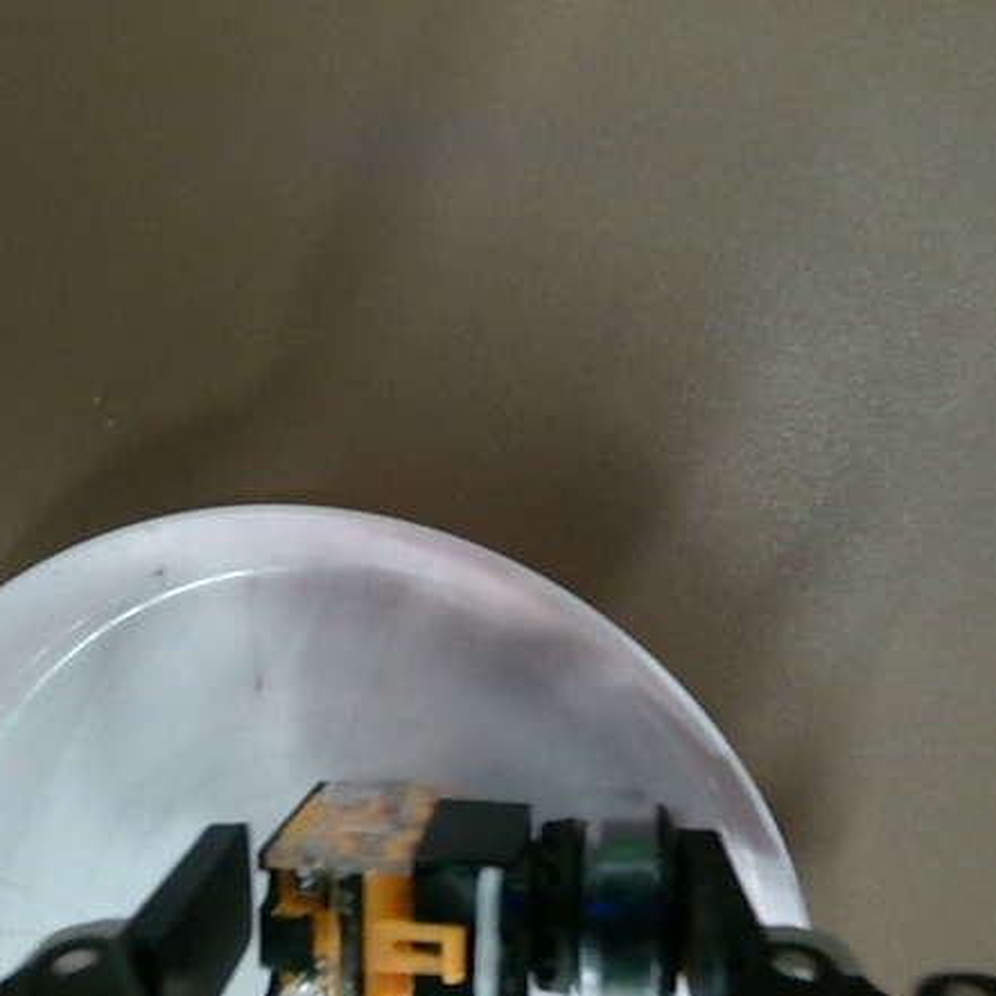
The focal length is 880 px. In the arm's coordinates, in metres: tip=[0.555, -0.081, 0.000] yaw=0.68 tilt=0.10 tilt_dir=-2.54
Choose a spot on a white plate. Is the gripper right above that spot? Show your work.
White plate: at (159, 683)
Going straight down, the gripper lands at: (472, 863)
Error right in the picture ≈ -0.063 m
Error up in the picture ≈ 0.032 m
Picture right, in the arm's axes = (cos(yaw), sin(yaw)) = (cos(0.68), sin(0.68)) = (0.778, 0.629)
Picture up, in the arm's axes = (-sin(yaw), cos(yaw)) = (-0.629, 0.778)
Move = error right × picture right + error up × picture up = -0.063 × (0.778, 0.629) + 0.032 × (-0.629, 0.778) = (-0.069, -0.015) m
Target = tip + move = (0.555, -0.081) + (-0.069, -0.015) = (0.486, -0.096) m
Distance to move = √((-0.069)² + (-0.015)²) = 0.071 m
Lined up (within 0.02 m)? 0.071 ≥ 0.02, so no
